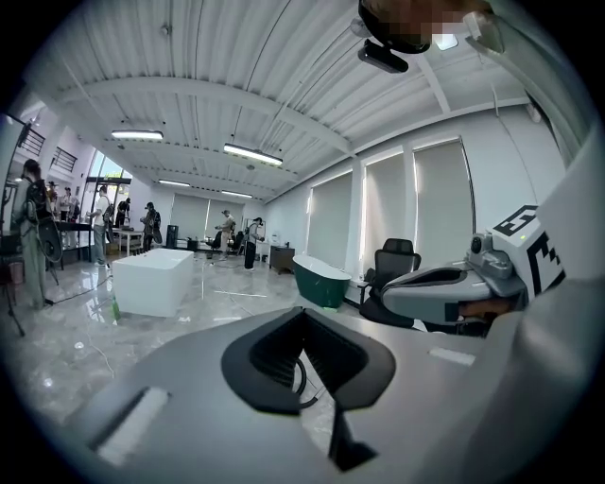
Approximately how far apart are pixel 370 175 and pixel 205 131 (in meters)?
3.300

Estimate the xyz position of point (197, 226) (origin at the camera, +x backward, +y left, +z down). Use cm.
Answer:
(-467.0, 392.1, -55.6)

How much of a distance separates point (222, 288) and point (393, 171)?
3579 mm

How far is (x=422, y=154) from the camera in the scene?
1554 millimetres

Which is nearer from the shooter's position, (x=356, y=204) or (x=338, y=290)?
(x=338, y=290)

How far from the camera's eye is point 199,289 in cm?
206.8

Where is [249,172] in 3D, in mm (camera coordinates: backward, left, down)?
(-4025, 1615, -2126)

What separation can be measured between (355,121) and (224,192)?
4704 millimetres

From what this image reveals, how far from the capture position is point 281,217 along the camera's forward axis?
5221 mm

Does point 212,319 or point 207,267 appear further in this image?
point 207,267

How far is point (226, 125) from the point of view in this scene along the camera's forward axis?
198.9cm

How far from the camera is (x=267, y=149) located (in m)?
2.812

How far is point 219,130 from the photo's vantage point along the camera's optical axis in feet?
6.946

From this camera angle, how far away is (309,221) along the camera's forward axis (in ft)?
12.812

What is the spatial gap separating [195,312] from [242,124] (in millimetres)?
3028

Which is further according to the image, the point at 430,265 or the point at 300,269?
the point at 300,269

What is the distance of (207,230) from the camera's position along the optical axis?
486.7cm

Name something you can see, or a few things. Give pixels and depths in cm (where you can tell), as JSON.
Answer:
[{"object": "white tub", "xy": [152, 278]}, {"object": "green tub", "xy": [321, 285], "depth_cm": 211.8}]
